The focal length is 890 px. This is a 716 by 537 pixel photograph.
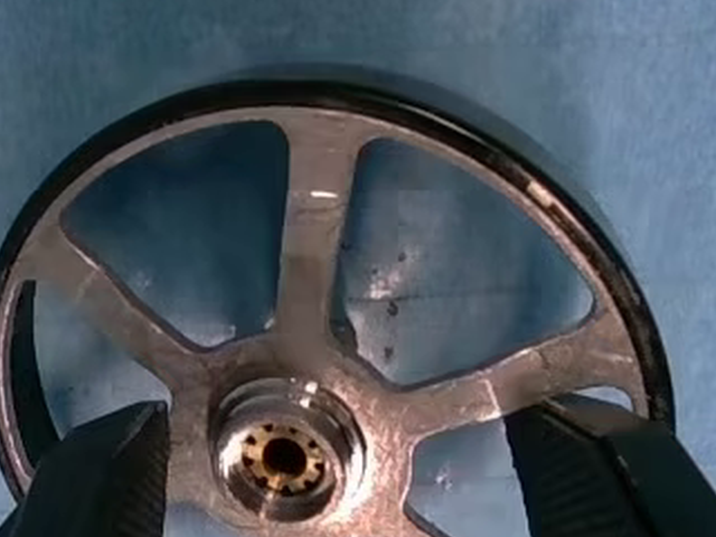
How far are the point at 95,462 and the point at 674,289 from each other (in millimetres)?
87

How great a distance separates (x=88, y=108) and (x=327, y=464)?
0.05m

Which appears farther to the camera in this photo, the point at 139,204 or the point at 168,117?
the point at 139,204

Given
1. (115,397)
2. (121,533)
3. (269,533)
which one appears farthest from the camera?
(115,397)

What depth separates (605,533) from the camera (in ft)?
0.27

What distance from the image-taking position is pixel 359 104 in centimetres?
8.8

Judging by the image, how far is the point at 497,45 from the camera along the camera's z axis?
0.12 meters

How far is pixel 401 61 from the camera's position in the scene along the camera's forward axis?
0.11m

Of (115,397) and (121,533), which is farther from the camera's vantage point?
(115,397)

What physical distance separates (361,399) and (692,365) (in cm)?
6.7

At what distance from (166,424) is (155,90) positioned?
0.136 ft

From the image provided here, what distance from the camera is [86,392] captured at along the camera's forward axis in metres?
0.12

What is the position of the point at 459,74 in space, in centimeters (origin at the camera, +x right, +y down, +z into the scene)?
(1.3, -2.5, 11.6)

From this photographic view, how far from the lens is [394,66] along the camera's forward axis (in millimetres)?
114

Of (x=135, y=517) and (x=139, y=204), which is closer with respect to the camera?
(x=135, y=517)

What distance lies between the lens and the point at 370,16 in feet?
0.36

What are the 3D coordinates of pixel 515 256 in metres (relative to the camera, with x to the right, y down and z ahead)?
(0.022, -0.002, 0.127)

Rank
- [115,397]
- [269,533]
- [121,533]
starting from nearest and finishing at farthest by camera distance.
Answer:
1. [121,533]
2. [269,533]
3. [115,397]

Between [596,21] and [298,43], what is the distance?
0.123 feet

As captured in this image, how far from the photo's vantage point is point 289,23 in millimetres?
109

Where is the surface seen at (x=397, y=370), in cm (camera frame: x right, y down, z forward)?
(0.5, 1.5, 13.2)

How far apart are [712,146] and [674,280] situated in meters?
0.02

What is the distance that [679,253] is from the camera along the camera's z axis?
0.431 feet
